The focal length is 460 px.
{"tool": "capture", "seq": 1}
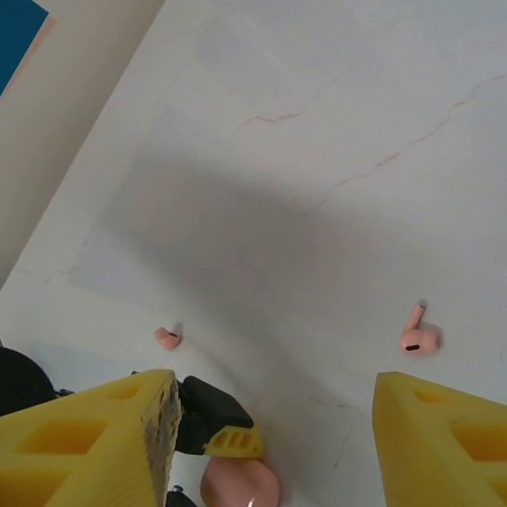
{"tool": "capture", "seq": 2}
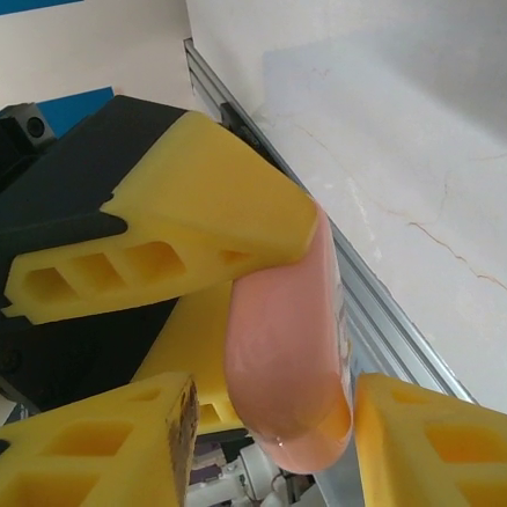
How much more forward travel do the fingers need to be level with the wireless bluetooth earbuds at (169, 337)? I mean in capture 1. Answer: Something like 24.8 centimeters.
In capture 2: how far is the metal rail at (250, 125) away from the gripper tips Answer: Something like 41.2 centimeters.
